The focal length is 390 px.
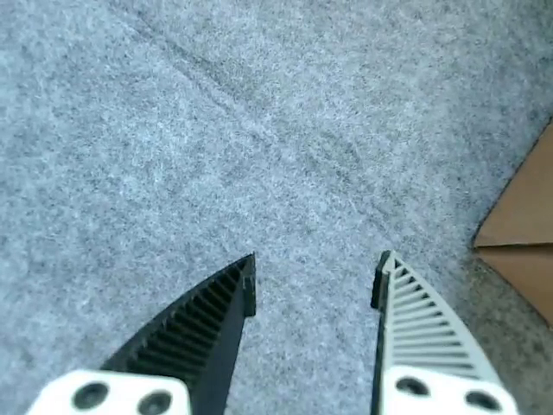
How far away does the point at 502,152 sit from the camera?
6.56 inches

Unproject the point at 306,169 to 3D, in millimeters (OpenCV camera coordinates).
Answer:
(14, -13, 146)

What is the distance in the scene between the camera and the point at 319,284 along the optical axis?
143 mm

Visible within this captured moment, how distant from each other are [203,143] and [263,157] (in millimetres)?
22

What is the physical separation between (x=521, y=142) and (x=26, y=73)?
0.635 feet

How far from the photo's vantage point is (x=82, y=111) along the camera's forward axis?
132mm

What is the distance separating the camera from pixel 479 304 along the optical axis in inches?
6.18

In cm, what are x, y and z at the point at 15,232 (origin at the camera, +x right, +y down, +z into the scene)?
(-7.9, 0.9, 12.2)

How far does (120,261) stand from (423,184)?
4.59 inches

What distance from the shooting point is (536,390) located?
0.159 metres

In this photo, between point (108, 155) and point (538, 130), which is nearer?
point (108, 155)

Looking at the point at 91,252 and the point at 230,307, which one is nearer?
the point at 230,307

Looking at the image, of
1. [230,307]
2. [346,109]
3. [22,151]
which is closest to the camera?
[230,307]

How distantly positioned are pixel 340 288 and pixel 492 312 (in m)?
0.066

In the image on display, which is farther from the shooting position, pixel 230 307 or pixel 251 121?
pixel 251 121

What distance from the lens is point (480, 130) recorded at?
0.542 ft

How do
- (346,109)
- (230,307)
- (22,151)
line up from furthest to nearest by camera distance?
(346,109) → (22,151) → (230,307)

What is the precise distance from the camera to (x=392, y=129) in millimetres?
156

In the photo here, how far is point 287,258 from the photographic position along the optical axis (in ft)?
0.461

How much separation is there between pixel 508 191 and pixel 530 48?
7.1 centimetres

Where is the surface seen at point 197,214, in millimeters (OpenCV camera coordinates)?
(-25, 4, 135)

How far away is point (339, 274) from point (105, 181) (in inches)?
3.45

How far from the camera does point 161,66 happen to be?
0.139 meters
